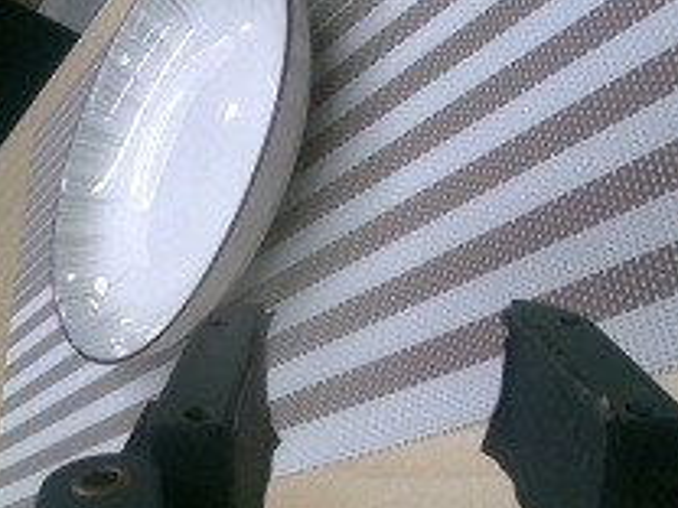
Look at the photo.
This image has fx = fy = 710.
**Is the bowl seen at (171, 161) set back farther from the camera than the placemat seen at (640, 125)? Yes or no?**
yes

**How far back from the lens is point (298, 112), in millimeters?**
233 mm

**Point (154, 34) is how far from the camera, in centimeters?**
34.1 cm

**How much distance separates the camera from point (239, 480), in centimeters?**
7.6 cm

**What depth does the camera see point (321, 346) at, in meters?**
0.230 m

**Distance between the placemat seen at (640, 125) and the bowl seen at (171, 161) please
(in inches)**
8.8 in

